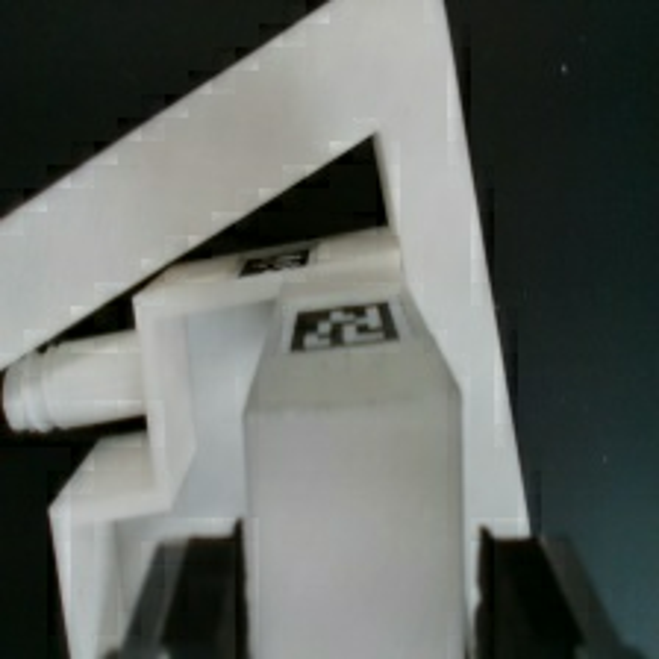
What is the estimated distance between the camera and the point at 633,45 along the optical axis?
0.471 ft

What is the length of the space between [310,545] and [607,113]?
13.1 cm

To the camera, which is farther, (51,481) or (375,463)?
(51,481)

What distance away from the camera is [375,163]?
0.486 ft

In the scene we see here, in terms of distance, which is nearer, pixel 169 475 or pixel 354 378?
pixel 354 378

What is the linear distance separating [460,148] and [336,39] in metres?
0.035

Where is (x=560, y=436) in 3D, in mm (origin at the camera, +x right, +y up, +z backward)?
(78, -22, -160)

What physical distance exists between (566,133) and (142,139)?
125mm

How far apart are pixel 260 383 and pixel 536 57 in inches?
4.52

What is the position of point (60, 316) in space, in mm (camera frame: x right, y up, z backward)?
(-74, 1, -125)

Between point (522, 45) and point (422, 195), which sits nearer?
point (422, 195)

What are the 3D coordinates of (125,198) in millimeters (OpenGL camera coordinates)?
(-54, 18, -120)

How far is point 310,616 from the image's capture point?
0.069 meters

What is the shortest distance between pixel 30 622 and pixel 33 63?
0.111m

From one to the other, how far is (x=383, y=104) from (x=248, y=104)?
34 mm

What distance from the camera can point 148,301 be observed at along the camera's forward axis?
0.126 m

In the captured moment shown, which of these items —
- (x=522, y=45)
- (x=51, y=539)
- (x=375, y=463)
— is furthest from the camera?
(x=51, y=539)

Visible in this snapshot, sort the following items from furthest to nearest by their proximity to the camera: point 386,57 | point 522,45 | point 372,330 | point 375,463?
point 522,45 > point 386,57 > point 372,330 > point 375,463

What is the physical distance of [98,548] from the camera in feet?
0.498

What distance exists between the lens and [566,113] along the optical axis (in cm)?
14.6

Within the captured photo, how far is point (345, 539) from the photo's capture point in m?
0.067

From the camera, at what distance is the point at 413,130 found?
0.117m

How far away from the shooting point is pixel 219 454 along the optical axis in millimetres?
160
